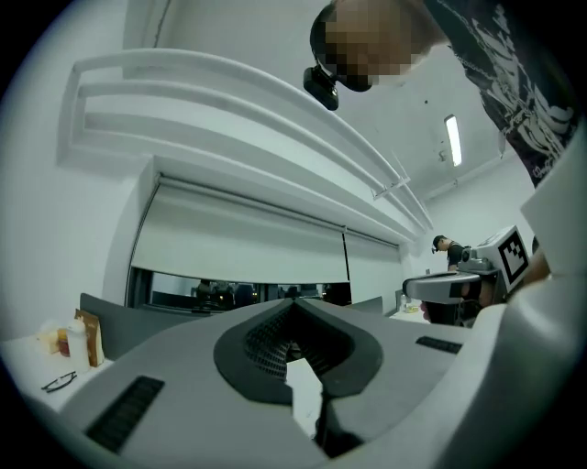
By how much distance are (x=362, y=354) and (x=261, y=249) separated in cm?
95.6

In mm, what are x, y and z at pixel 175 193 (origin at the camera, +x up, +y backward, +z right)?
(271, -750, -778)

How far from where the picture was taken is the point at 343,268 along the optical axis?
4.396ft

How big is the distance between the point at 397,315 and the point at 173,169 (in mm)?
2256

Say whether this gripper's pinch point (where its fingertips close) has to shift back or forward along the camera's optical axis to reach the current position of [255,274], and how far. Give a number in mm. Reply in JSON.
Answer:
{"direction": "forward", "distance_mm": 773}

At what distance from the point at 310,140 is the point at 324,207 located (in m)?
0.557

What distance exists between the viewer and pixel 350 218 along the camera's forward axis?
136.6 centimetres

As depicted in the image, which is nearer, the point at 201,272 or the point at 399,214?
the point at 201,272

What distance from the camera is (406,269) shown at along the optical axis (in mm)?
2116

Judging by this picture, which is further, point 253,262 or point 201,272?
point 253,262

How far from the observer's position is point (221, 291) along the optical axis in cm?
82.5

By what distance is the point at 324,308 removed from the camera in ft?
0.312

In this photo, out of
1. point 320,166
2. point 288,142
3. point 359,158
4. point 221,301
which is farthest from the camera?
point 359,158

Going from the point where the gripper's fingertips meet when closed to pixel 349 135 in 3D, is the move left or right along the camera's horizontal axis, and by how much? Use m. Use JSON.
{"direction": "right", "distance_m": 0.364}

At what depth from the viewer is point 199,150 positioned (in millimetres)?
725

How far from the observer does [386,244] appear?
2078mm

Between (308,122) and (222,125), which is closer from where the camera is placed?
(222,125)

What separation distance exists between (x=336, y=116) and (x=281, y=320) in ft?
3.176

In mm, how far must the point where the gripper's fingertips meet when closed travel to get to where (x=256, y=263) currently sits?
852

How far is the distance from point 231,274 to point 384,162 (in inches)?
54.78

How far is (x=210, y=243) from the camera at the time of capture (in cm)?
79.4

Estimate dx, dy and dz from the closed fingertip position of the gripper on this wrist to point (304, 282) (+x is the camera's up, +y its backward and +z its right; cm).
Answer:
(-33.3, -94.8, 9.7)

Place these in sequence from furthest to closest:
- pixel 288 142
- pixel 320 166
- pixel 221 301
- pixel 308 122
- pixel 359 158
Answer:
pixel 359 158 → pixel 308 122 → pixel 320 166 → pixel 288 142 → pixel 221 301

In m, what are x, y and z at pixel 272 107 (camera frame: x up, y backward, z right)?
(1.559, -1.342, -0.231)

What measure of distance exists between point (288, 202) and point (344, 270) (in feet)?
2.884

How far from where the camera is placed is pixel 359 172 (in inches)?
40.39

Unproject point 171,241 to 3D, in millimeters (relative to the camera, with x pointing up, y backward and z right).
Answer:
(-44, -671, -709)
